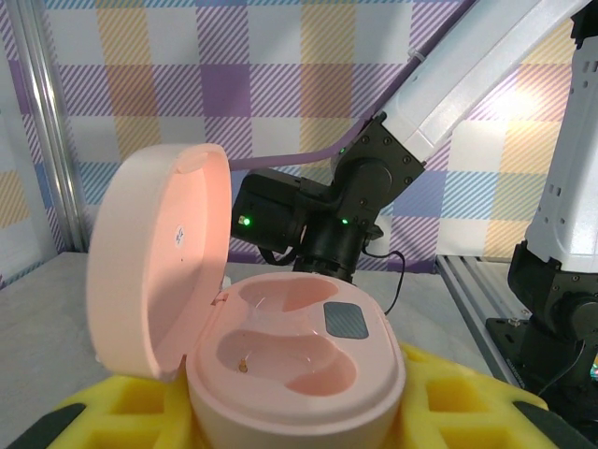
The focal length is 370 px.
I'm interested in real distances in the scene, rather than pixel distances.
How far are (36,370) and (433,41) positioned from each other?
0.522m

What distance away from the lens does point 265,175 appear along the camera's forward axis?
0.321 m

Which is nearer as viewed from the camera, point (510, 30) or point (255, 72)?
point (510, 30)

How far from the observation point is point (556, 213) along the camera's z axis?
1.081ft

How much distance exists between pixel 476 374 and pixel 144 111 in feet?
2.369

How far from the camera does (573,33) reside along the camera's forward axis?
31.0 centimetres

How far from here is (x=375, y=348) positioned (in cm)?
6.6

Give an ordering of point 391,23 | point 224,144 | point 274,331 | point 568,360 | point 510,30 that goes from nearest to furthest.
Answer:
point 274,331
point 510,30
point 568,360
point 391,23
point 224,144

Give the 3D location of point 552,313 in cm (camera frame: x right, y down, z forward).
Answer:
(24.3, 8.2, 34.0)

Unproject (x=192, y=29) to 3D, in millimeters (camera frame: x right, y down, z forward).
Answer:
(-172, -332, 617)

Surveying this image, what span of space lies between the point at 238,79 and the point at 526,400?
2.154 feet

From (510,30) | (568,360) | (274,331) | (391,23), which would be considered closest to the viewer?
(274,331)

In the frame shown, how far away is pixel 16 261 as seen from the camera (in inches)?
25.18

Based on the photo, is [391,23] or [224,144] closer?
[391,23]

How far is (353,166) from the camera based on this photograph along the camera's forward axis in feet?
0.959

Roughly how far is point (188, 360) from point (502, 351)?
1.583 ft

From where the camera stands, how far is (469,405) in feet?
0.214

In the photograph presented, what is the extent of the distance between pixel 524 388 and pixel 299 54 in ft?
1.850

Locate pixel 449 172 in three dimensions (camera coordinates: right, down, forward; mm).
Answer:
(278, -94, 651)

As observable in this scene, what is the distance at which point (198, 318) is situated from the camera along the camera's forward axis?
0.083 meters

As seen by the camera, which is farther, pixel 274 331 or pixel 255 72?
pixel 255 72

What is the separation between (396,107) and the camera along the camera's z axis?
282 millimetres

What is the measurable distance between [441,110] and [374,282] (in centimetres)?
37.3
